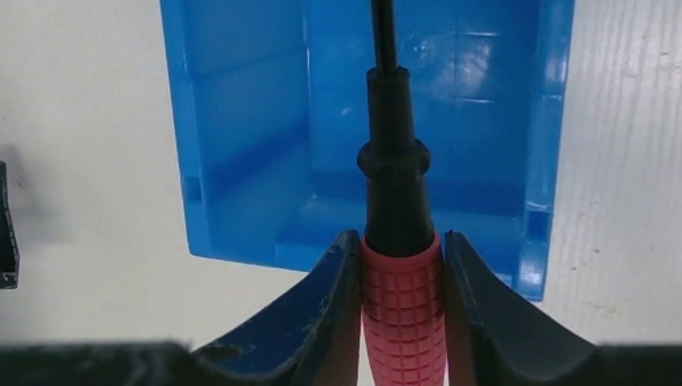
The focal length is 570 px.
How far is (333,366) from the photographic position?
0.287 feet

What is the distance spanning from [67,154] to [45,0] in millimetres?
99

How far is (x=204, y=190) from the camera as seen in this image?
0.25 m

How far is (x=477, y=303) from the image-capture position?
93 mm

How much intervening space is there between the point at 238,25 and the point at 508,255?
169 mm

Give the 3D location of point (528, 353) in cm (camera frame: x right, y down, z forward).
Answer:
(2.4, 2.0, 7.0)

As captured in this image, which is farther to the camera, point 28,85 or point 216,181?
point 28,85

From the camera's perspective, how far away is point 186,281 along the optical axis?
0.41m

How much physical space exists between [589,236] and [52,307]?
0.39 m

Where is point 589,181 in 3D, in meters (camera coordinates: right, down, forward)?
(0.135, -0.007, 0.296)

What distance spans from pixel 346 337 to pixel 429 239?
36 mm

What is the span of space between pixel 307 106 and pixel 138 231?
0.526 ft

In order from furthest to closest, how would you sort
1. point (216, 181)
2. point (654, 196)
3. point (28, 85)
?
point (28, 85), point (654, 196), point (216, 181)

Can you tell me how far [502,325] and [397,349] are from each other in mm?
61

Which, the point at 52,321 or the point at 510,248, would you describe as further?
the point at 52,321

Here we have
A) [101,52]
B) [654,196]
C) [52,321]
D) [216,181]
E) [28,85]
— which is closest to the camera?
[216,181]

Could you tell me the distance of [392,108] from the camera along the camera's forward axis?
117 millimetres

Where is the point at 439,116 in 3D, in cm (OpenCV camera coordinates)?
(5.5, -4.3, 30.9)

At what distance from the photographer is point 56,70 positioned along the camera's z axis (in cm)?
38.3

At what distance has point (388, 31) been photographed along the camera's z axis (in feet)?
0.37

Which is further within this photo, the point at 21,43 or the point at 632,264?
the point at 21,43

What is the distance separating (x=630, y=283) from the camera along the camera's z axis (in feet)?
1.01

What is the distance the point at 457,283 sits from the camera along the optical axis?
0.11 m
